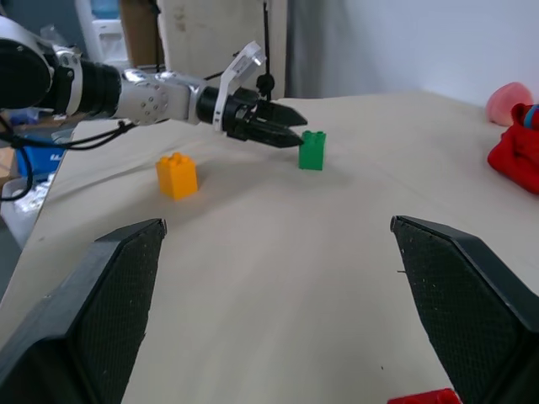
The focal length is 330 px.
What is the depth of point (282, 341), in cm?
20.8
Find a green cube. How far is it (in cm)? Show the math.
Pixel: (312, 151)
Opposite edges: (310, 169), (313, 132)
Size in pixels = √((313 − 310)² + (169 − 132)²) = 37 px
Physical size ≈ 4.8 cm
Distance from the camera = focal length × physical size / size in pixels = 330 × 4.8 / 37 = 42.8 cm
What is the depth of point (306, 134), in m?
0.421
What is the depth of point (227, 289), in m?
0.246
